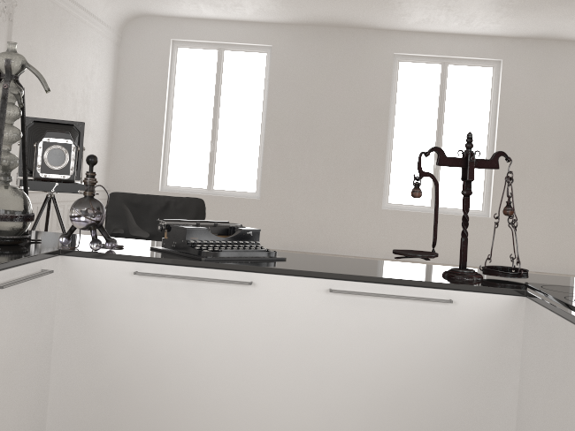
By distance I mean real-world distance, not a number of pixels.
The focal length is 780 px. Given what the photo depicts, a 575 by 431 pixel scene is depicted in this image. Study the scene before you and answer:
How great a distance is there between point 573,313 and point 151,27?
39.9ft

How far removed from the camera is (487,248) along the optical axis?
42.9ft

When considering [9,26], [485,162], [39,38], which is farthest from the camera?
[39,38]

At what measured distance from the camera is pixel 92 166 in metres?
2.56

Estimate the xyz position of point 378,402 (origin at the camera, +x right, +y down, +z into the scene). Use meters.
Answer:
(0.28, 0.57, 2.45)

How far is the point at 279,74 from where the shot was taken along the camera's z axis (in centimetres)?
1315

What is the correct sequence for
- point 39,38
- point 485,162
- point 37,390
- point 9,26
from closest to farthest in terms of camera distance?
point 37,390 < point 485,162 < point 9,26 < point 39,38

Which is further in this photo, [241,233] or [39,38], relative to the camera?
[39,38]

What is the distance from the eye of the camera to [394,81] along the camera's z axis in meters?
13.2

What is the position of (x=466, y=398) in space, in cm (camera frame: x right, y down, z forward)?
(54, 56, 243)

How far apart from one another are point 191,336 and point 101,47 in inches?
417

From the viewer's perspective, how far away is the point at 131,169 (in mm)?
13350

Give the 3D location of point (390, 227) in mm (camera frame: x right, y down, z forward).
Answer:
(1717, 193, 13160)

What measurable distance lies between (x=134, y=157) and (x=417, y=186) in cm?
1126

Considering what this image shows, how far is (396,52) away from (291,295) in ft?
36.6

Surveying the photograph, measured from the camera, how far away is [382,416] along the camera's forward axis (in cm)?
245

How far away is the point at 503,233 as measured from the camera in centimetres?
1307

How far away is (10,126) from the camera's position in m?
2.46

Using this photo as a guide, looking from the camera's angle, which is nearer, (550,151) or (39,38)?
(39,38)

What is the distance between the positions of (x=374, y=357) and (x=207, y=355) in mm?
519

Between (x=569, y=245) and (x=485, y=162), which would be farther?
(x=569, y=245)

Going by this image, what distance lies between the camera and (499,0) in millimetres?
10512

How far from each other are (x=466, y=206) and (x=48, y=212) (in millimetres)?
4428
